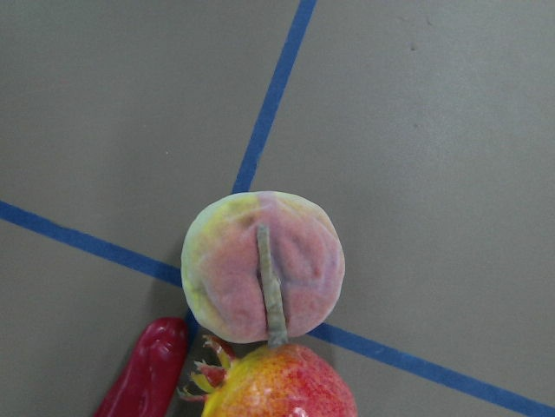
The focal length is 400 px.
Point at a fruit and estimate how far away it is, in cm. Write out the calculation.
Pixel: (220, 268)
Edges: (182, 275), (342, 255)
Span in the image = √((342 - 182)² + (275 - 255)²) = 161 px
Real span ≈ 7.6 cm
Depth = focal length × real span / span in the image = 400 × 7.6 / 161 = 18.9 cm
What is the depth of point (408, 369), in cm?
23.7
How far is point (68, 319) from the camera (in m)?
0.24
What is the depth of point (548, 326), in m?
0.24
